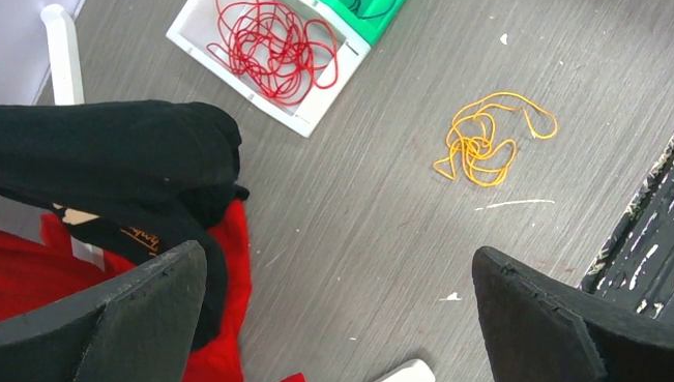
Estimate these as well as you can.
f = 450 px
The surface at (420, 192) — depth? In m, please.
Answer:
0.49 metres
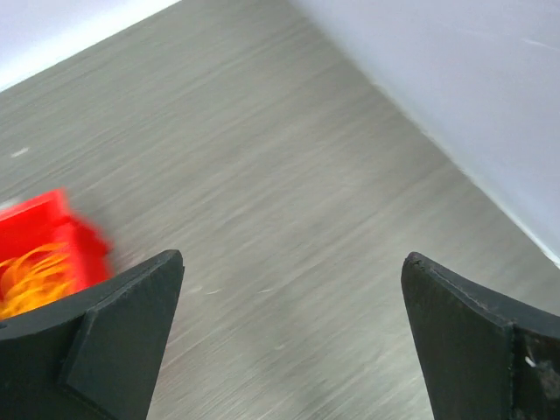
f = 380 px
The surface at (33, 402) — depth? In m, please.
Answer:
0.07 metres
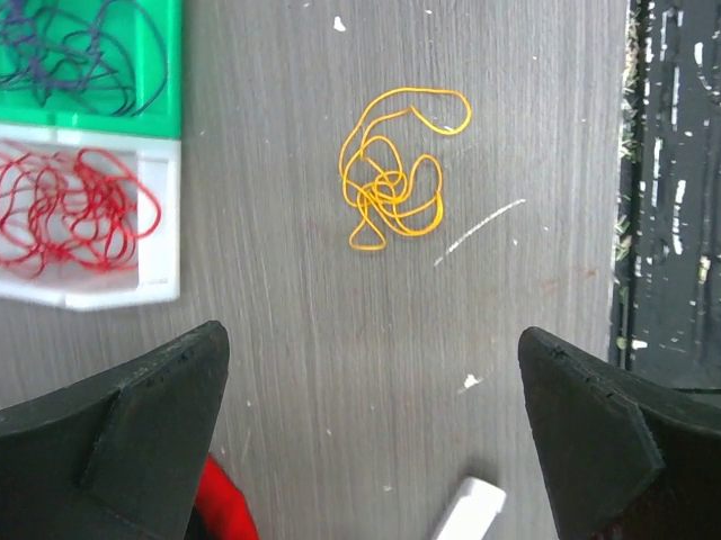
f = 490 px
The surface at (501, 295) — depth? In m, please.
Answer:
0.36 metres
